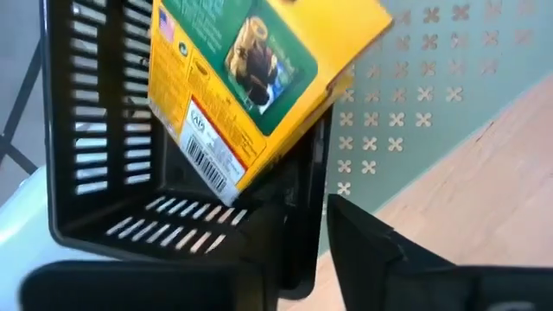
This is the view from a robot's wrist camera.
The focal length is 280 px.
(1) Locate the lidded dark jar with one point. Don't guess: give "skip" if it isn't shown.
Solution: skip
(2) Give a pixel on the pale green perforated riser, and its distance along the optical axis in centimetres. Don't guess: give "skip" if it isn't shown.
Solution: (415, 78), 26.1 centimeters
